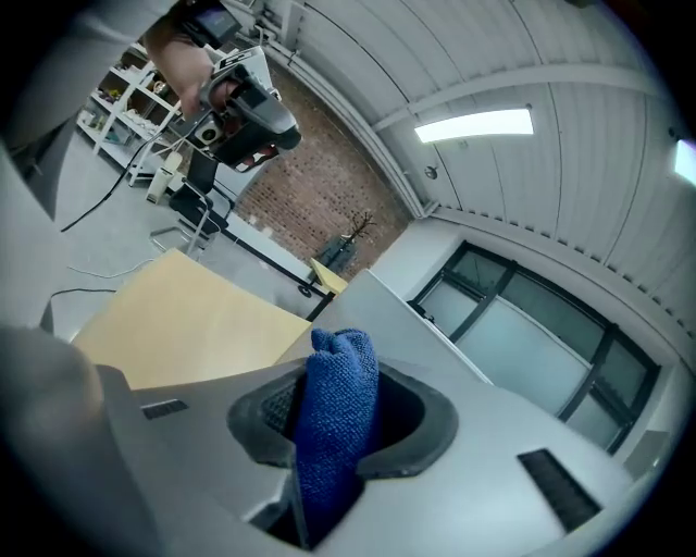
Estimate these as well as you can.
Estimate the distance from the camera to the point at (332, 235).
2.91 m.
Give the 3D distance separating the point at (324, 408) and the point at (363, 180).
3.13 m.
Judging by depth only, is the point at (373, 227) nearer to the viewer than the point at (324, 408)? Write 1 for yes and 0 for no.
0
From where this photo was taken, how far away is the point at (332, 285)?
1.36 m.
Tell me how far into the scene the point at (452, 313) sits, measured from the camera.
2.22 m.
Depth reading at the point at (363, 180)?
2.65 m.
